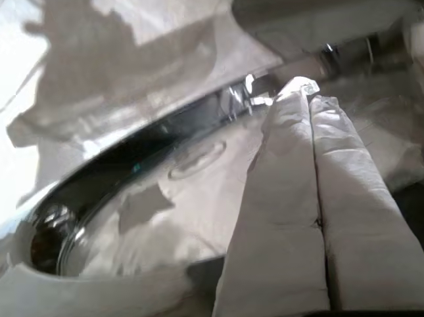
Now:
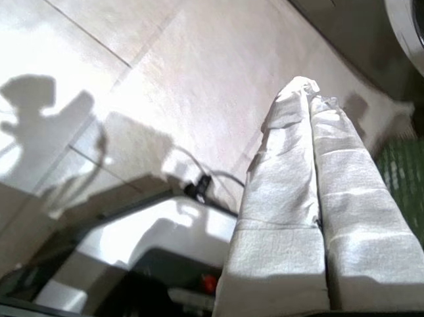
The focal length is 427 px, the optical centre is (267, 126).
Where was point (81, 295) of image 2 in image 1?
out of view
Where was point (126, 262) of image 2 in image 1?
out of view
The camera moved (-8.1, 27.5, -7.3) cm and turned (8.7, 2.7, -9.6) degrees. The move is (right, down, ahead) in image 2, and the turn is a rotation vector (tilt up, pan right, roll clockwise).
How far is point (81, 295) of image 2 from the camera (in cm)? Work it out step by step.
Match in image 1: out of view, so can't triangulate
Depth by eye ≈ 62.6 cm
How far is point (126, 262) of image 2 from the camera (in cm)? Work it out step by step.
Match in image 1: out of view, so can't triangulate
Depth by eye ≈ 67.3 cm
